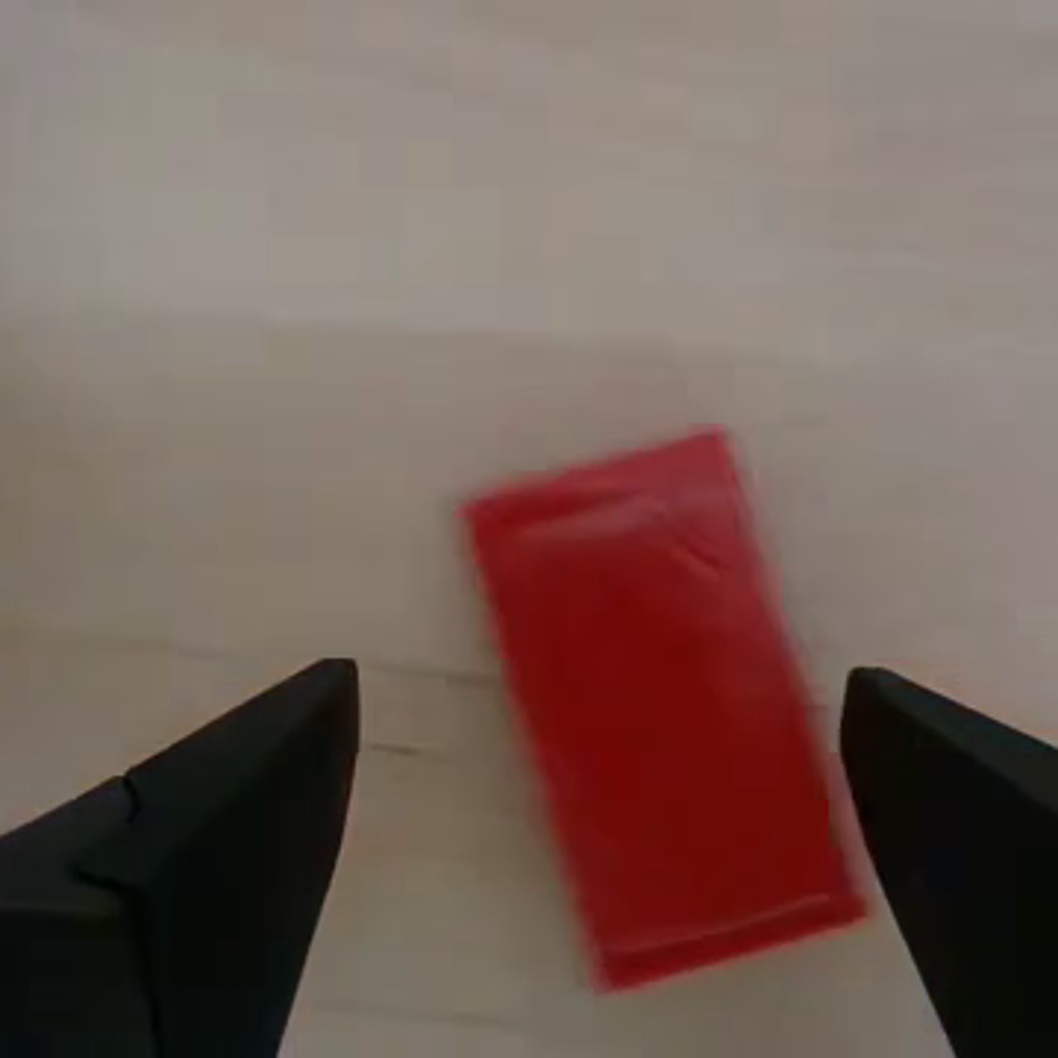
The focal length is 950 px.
Query: How wide does the red block measure?
A) 0.4 cm
B) 3.6 cm
C) 1.8 cm
D) 0.9 cm
Result: B) 3.6 cm
Query: Depth reading at the red block?
A) 29.3 cm
B) 19.0 cm
C) 45.2 cm
D) 12.3 cm
Result: D) 12.3 cm
Query: Looking at this picture, how long is the red block?
A) 17.4 cm
B) 6.6 cm
C) 10.7 cm
D) 4.1 cm
Result: B) 6.6 cm
